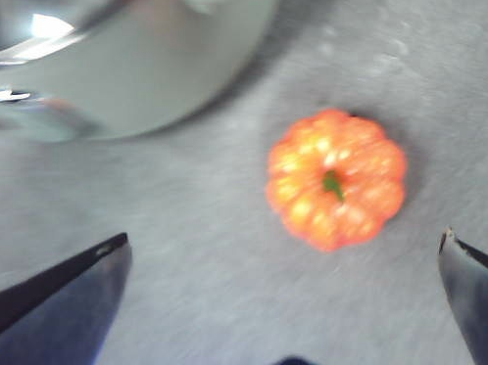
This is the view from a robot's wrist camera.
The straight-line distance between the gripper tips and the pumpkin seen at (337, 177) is 0.12 m.
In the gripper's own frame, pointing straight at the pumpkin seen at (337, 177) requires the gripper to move down.
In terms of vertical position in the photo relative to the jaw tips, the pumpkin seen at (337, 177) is further up.
